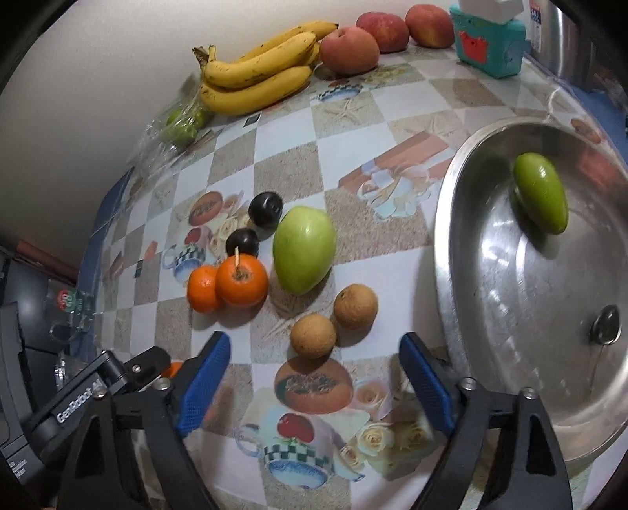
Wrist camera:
**How far from the camera would you say the small brown round fruit @ (356,301) is in mm? Just the number.**
122

**will need to grip the small brown round fruit @ (356,301), how wide is it
(in mm) Just the number.**
24

**What's the camera depth reading for the steel plate in mm? Just the number.**
104

